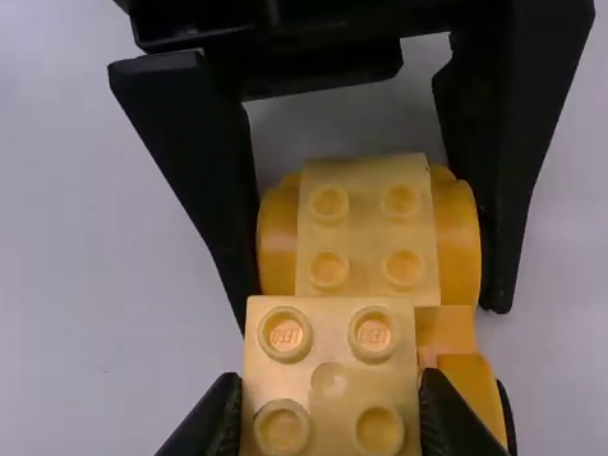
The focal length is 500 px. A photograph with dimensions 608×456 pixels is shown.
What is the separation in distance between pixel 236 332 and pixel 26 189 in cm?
9.3

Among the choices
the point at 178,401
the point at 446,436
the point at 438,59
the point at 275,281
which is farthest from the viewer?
the point at 438,59

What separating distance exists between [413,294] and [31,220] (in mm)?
133

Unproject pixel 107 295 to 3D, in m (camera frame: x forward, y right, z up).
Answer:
(0.155, -0.059, -0.020)

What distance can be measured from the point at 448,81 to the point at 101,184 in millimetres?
118

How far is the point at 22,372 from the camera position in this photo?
0.15 metres

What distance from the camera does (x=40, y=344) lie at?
0.494 ft

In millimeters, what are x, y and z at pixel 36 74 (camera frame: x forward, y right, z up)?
(199, -105, 60)

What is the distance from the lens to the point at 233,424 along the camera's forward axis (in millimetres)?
79

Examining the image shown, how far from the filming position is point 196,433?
7.0 cm

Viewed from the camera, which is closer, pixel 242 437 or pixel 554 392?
pixel 242 437

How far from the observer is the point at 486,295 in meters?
0.13

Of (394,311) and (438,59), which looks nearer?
(394,311)

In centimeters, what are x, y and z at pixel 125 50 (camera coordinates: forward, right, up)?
(20.0, -7.0, 7.1)

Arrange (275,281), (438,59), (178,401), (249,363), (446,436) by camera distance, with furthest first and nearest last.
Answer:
1. (438,59)
2. (178,401)
3. (275,281)
4. (249,363)
5. (446,436)

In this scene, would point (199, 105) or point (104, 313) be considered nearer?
point (199, 105)

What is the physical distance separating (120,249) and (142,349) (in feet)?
0.11

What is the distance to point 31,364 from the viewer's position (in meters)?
0.15

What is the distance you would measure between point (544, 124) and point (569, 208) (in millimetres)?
57

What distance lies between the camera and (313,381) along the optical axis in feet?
0.29

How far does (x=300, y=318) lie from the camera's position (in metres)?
0.09

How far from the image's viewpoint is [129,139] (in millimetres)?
181
